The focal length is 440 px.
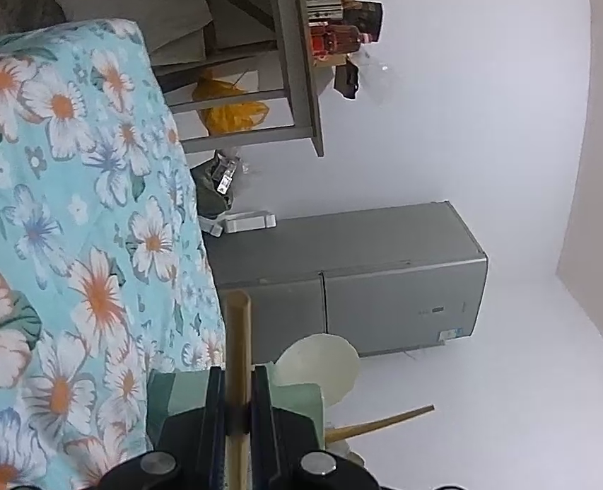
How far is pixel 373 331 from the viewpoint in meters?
2.343

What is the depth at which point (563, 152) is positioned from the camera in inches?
100.68

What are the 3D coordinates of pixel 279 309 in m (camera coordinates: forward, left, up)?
(2.191, 0.109, -0.325)

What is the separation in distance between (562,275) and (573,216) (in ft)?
1.622

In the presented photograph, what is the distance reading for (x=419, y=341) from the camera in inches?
95.76

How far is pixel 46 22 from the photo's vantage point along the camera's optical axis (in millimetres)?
1015

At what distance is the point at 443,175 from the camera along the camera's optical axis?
2556mm

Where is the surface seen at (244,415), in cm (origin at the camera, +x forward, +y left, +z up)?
(10.0, 1.3, -4.2)

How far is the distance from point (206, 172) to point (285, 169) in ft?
1.793

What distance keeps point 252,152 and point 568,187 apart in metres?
2.241

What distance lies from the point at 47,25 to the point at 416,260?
191.4 cm

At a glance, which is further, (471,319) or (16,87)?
(471,319)

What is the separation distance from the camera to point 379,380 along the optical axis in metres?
2.412

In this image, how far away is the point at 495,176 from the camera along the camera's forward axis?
102.27 inches

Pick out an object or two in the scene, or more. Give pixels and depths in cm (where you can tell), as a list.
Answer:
- long bamboo chopstick [237,348]
- cream-coloured round utensil [325,365]: 33.2 cm
- grey refrigerator [378,277]: 213.6 cm

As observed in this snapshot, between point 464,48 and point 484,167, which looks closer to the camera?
point 464,48

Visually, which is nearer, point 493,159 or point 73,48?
point 73,48

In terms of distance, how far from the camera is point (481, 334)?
2.637 metres
